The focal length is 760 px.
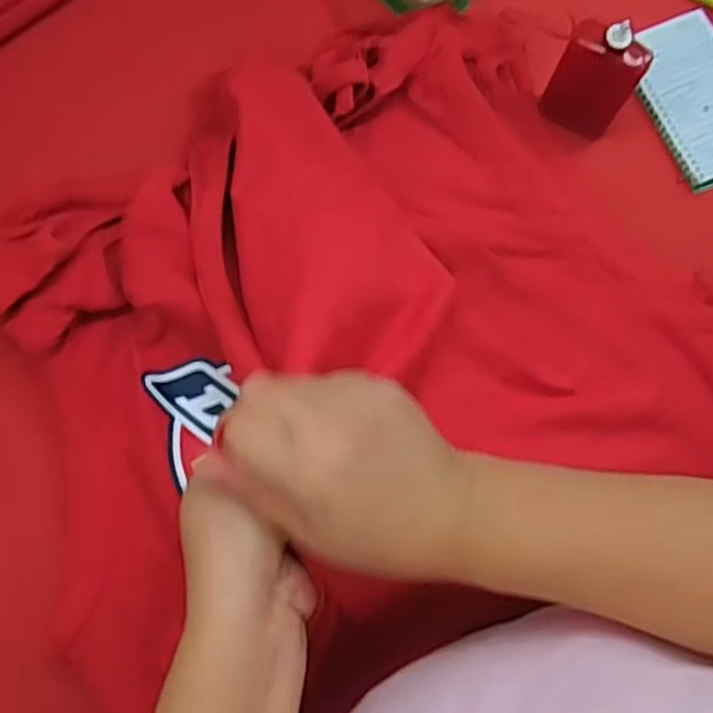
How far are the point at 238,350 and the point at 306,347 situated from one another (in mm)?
60

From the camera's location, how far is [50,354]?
0.527 m

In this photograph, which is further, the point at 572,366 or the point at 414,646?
the point at 572,366

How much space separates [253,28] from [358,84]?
0.163 metres

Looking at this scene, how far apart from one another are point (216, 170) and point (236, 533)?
28.2 centimetres

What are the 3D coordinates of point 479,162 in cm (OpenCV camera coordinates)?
(9.2, -14.5, 56.6)

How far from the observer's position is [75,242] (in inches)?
20.16

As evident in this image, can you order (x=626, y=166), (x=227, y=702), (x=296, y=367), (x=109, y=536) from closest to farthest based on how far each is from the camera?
1. (x=227, y=702)
2. (x=296, y=367)
3. (x=109, y=536)
4. (x=626, y=166)

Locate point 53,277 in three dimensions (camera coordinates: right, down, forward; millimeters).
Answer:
(-207, -54, 512)

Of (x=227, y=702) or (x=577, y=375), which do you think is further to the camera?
(x=577, y=375)

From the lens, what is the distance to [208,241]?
52.0 cm

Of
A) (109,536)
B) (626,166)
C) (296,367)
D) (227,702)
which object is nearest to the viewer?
(227,702)

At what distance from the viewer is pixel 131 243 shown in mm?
502

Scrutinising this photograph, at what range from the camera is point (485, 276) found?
54.2 cm

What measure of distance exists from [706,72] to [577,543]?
0.450 m

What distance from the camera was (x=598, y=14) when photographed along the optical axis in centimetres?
64.8

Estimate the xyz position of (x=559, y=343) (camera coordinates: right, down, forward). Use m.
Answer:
(0.141, -0.009, 0.530)

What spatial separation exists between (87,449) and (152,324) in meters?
0.099

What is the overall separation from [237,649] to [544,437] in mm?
265

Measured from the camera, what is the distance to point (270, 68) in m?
0.531

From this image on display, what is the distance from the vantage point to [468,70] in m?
0.580

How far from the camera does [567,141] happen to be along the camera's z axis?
58.7cm

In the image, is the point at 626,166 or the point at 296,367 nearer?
the point at 296,367
